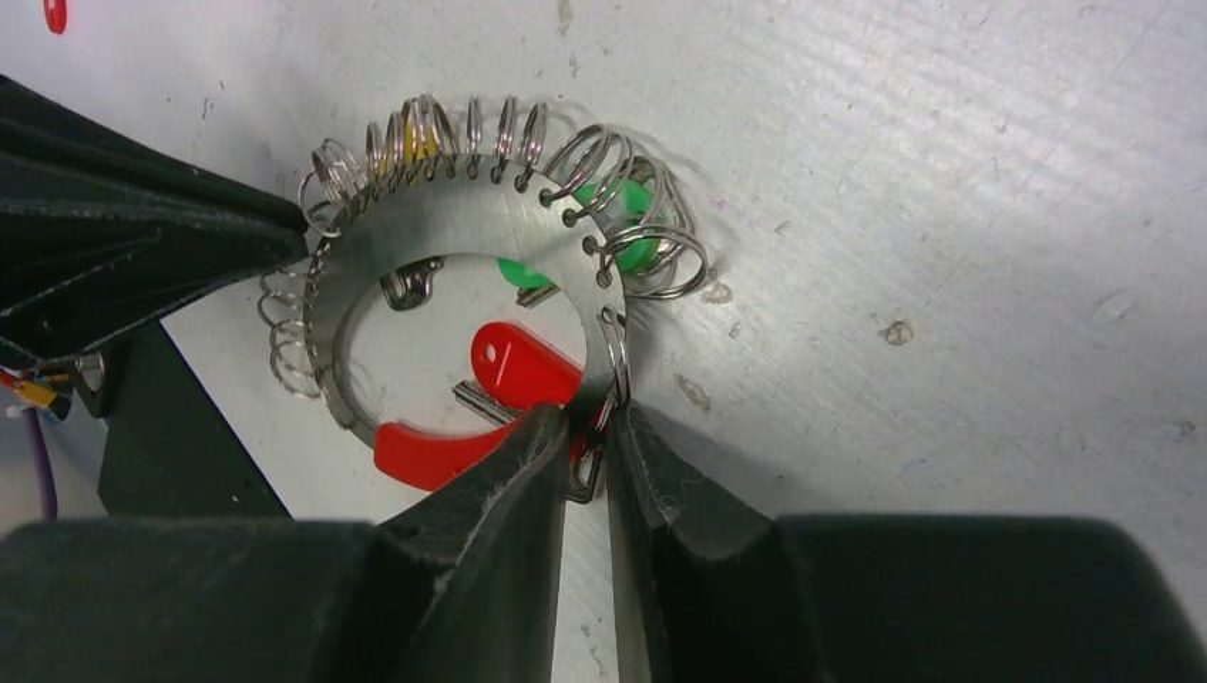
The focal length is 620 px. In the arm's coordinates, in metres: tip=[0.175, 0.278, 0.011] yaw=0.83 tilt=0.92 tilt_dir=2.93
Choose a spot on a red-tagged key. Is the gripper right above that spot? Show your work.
Red-tagged key: pixel (525, 373)
Going straight down, the gripper lands at: (590, 414)
Gap right in the image ≈ -0.022 m
Gap up in the image ≈ 0.007 m
Image right, in the arm's axes = (cos(yaw), sin(yaw)) = (cos(0.83), sin(0.83)) = (0.675, 0.738)
Image up, in the arm's axes = (-sin(yaw), cos(yaw)) = (-0.738, 0.675)
Move = gap right · image right + gap up · image up = -0.022 · (0.675, 0.738) + 0.007 · (-0.738, 0.675) = (-0.020, -0.012) m
Goal = tip + move = (0.175, 0.278) + (-0.020, -0.012) = (0.155, 0.266) m
Length of the move = √((-0.020)² + (-0.012)²) = 0.023 m
Lined up (within 0.02 m)? 0.023 ≥ 0.02, so no
